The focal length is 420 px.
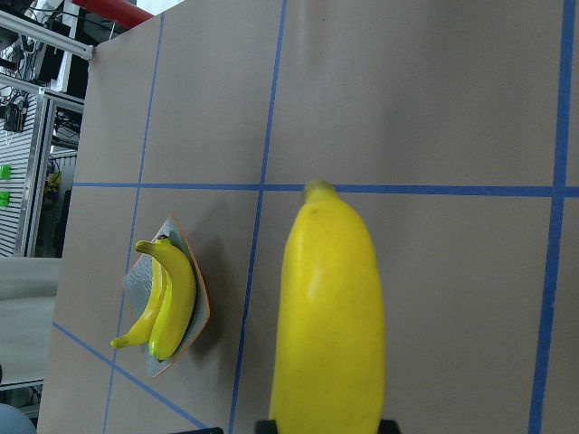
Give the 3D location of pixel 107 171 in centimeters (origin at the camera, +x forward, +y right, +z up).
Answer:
(105.3, -46.1, 11.2)

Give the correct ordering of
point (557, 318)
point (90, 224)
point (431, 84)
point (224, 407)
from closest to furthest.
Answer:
point (557, 318) < point (431, 84) < point (224, 407) < point (90, 224)

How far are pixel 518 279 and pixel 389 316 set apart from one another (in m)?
0.146

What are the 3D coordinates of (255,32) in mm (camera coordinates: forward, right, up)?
(709, -58, 312)

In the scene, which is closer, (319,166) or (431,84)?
(431,84)

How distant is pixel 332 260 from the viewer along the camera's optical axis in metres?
0.138

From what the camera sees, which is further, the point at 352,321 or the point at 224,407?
the point at 224,407

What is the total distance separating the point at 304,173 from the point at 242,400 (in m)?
0.356

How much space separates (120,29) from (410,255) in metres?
1.130

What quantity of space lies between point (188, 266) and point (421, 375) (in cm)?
37.8

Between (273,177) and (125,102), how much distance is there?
1.915 ft

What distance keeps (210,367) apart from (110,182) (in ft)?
1.865

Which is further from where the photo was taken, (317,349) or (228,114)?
(228,114)

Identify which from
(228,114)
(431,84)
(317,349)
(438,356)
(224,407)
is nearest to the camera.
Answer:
(317,349)

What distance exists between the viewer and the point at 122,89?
1.046 m

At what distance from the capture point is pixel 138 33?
1017 millimetres

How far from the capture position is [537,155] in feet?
1.303

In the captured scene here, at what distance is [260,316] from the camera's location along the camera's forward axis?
2.055 feet

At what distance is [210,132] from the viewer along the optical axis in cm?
76.7

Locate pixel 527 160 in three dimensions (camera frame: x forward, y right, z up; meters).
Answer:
(0.402, 0.230, 0.053)

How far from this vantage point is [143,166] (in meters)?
0.928

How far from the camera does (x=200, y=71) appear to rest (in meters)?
0.813

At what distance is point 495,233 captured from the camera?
415 millimetres
